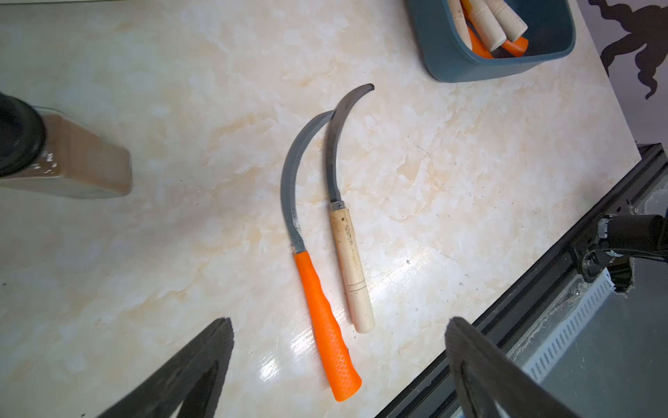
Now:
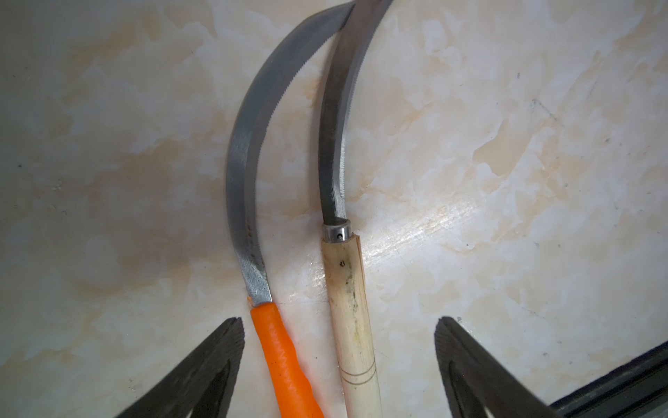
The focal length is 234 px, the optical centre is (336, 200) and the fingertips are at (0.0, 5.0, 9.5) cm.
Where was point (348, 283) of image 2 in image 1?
[347, 229]
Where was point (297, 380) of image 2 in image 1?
[322, 299]
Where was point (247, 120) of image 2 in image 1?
[291, 157]
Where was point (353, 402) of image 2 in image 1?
[355, 303]
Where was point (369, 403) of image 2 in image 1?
[365, 302]
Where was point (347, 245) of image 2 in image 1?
[344, 210]
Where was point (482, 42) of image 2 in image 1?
[390, 123]
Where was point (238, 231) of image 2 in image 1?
[287, 211]
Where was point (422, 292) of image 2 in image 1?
[384, 245]
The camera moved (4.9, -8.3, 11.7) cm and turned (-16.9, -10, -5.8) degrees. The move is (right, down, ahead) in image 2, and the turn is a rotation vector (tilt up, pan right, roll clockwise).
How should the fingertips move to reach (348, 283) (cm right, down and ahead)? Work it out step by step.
In image 1: (347, 229)
Lens distortion: small
Without the rotation = (347, 229) rotated by (16.9, 10, 5.8) degrees = (390, 162)
Disparity in y = 162 - 283 = -121 px
Pixels from centre = 162 - 200 = -38 px
Depth = (focal length * move down - pixels from centre * move ahead) / disparity = (234 * (-8.3) - (-38) * 11.7) / (-121) = (-1942.2 - (-444.6)) / (-121) = -1497.6 / (-121) = 12.4 cm
Right of the camera: about 0.7 cm
Down from the camera: about 4.1 cm
Offset = (right, down, depth) - fingertips = (0.7, 4.1, 12.4) - (0.0, 5.0, 9.5) = (0.7, -0.9, 2.9) cm
Between the fingers? no
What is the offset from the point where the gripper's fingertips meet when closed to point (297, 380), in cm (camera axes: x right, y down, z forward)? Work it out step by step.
In image 1: (322, 299)
Lens distortion: small
Without the rotation = (322, 299) rotated by (16.9, 10, 5.8) degrees = (357, 225)
Disparity in y = 225 - 380 = -155 px
Pixels from centre = 225 - 200 = 25 px
Depth = (focal length * move down - pixels from centre * move ahead) / disparity = (234 * (-8.3) - 25 * 11.7) / (-155) = (-1942.2 - 292.5) / (-155) = -2234.7 / (-155) = 14.4 cm
Right of the camera: about -2.4 cm
Down from the camera: about 10.4 cm
Offset = (right, down, depth) - fingertips = (-2.4, 10.4, 14.4) - (0.0, 5.0, 9.5) = (-2.4, 5.4, 4.9) cm
Between the fingers? no
